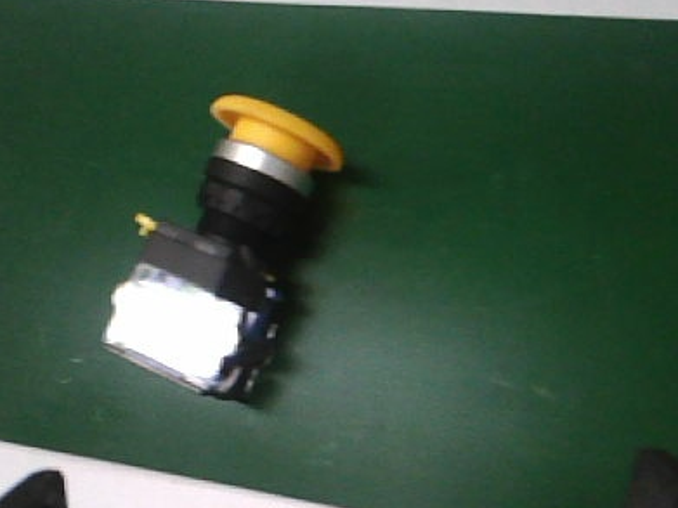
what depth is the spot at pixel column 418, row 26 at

26.4 cm

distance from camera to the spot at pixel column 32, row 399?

25.5 cm

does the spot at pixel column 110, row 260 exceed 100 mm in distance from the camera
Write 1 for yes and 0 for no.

1

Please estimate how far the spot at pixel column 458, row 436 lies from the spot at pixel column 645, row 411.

4.8 cm

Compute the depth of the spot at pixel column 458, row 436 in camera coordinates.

22.6 cm

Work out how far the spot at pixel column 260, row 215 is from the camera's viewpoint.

23.0 cm

